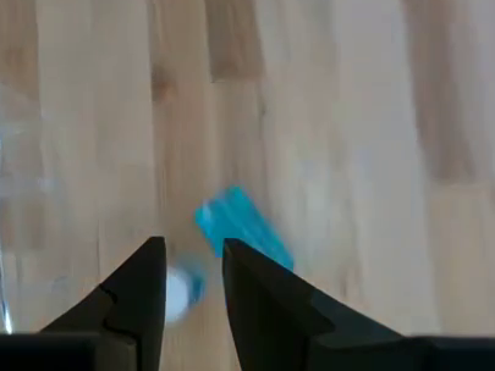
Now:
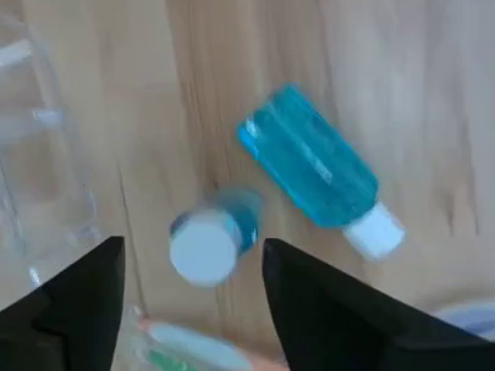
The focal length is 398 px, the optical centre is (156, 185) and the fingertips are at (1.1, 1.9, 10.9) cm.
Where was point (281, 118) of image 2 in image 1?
[229, 208]
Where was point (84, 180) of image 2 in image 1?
[67, 238]
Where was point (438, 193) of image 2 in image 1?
[336, 277]
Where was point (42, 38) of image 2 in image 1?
[50, 123]
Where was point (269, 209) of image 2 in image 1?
[213, 274]
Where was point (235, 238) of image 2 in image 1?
[188, 289]
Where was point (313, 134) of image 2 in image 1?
[251, 223]
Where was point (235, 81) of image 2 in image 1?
[197, 176]
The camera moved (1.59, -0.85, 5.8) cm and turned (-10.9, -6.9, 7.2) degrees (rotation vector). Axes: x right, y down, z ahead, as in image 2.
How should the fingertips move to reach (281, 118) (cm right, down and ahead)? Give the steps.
Same point in image 1: (229, 208)
Lens distortion: small
Corrected for the turn = (229, 208) rotated by (10.9, 6.9, -7.2) degrees = (278, 119)
Shift in x = 278 - 281 = -3 px, too small to triangulate
Depth by eye: about 19.0 cm
Right of the camera = (x - centre x) * depth / focal length = (281 - 156) * 19.0 / 398 = 6.0 cm
Down from the camera = (y - centre y) * depth / focal length = (118 - 185) * 19.0 / 398 = -3.2 cm
From the fingertips = (right, down, depth) - fingertips = (6.0, -3.2, 19.0) - (1.1, 1.9, 10.9) = (4.9, -5.1, 8.1) cm
Would closing now pinch that exact spot? no
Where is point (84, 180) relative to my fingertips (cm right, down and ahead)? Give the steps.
Same point in image 1: (67, 238)
Lens distortion: small
Corrected for the turn = (67, 238) rotated by (10.9, 6.9, -7.2) degrees = (119, 169)
Shift in x = 119 - 84 = 35 px
Pixels from centre = 119 - 156 = -37 px
Depth = (focal length * move right - pixels from centre * move ahead) / shift = (398 * 1.59 - (-37) * 5.8) / 35 = (632.82 - (-214.6)) / 35 = 847.42 / 35 = 24.2 cm
Right of the camera = (x - centre x) * depth / focal length = (84 - 156) * 24.2 / 398 = -4.4 cm
Down from the camera = (y - centre y) * depth / focal length = (180 - 185) * 24.2 / 398 = -0.3 cm
From the fingertips = (right, down, depth) - fingertips = (-4.4, -0.3, 24.2) - (1.1, 1.9, 10.9) = (-5.5, -2.2, 13.3) cm
Would closing now pinch that exact spot? no
